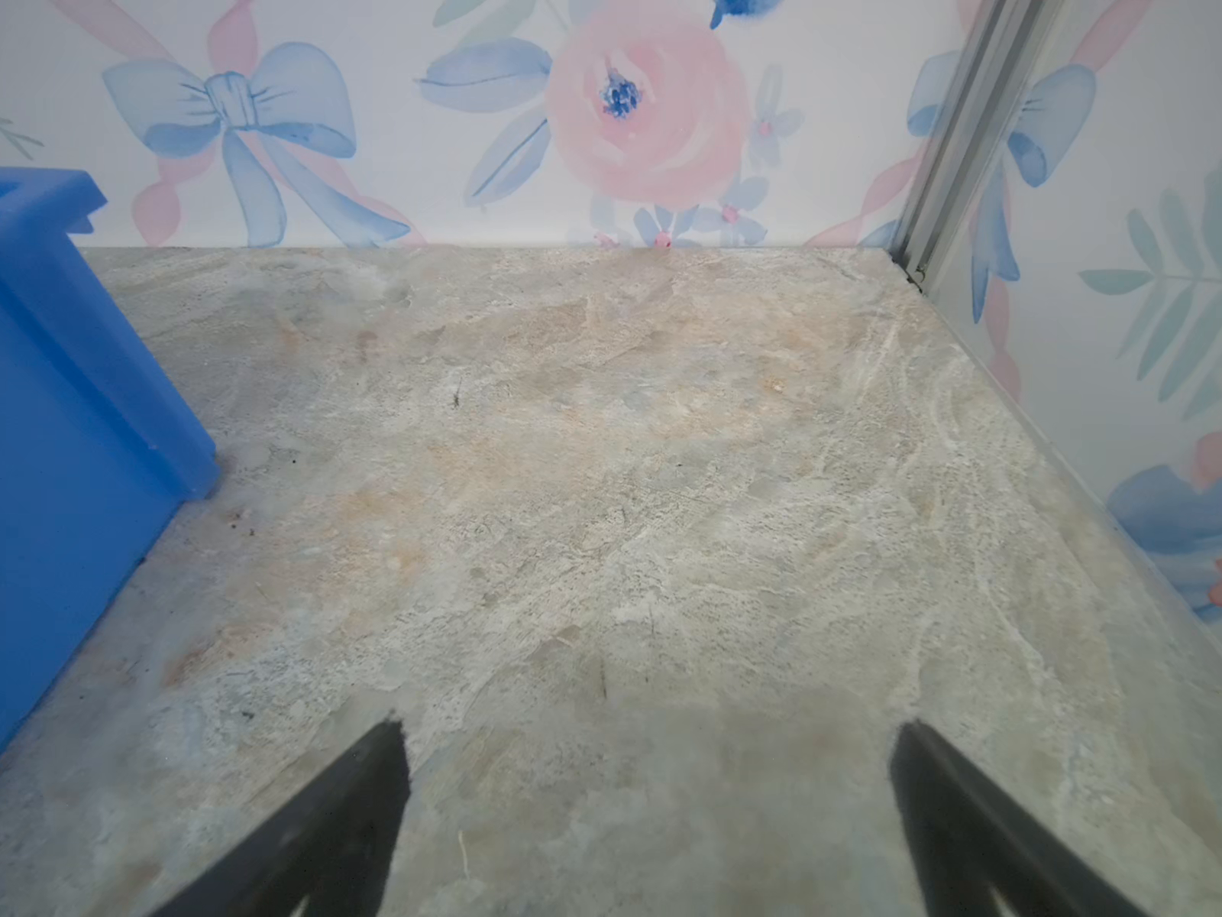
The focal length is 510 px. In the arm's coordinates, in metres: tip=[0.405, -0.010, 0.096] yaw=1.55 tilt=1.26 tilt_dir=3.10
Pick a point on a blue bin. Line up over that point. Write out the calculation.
Blue bin: at (87, 450)
Where the gripper would land: (652, 853)
Offset right in the image: about -0.204 m
Offset up in the image: about 0.097 m
Image right, in the arm's axes = (cos(yaw), sin(yaw)) = (cos(1.55), sin(1.55)) = (0.021, 1.000)
Image up, in the arm's axes = (-sin(yaw), cos(yaw)) = (-1.000, 0.021)
Move = offset right * image right + offset up * image up = -0.204 * (0.021, 1.000) + 0.097 * (-1.000, 0.021) = (-0.101, -0.202) m
Goal = tip + move = (0.405, -0.010) + (-0.101, -0.202) = (0.304, -0.212) m
Length of the move = sqrt((-0.101)^2 + (-0.202)^2) = 0.226 m
Already lined up (within 0.02 m)? 0.226 >= 0.02, so no
